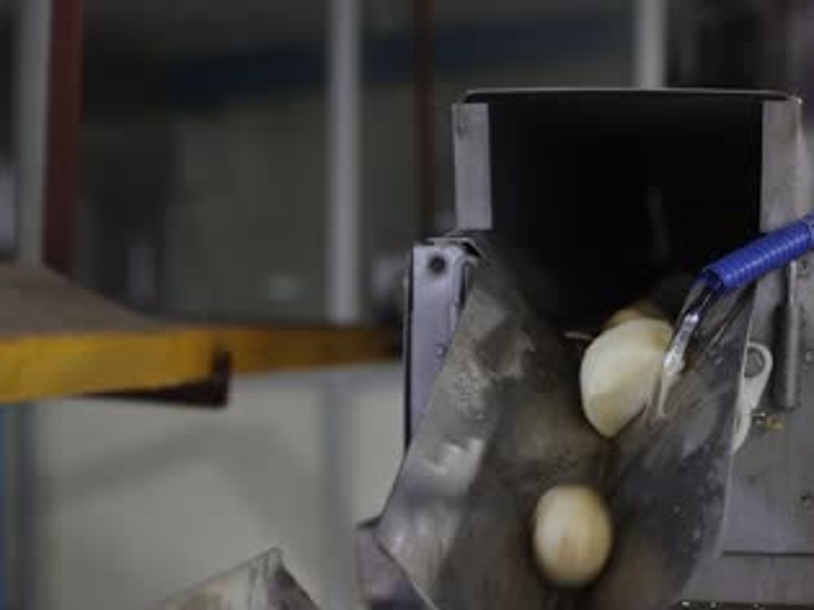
### For a two-finger grasp, how wide is the peeled potato seen at (x=621, y=373), in centimetres? Roughly is fine. Write numbers in words.
five centimetres

### What is the length of the peeled potato seen at (x=621, y=373) at its widest or tallest, whichever is longer, in centimetres? Roughly is fine. Write numbers in words.
eight centimetres

### Please tell me the depth of the peeled potato seen at (x=621, y=373) as seen from the camera. Measure in centimetres. Roughly is fine. Write numbers in words.
one hundred twenty centimetres

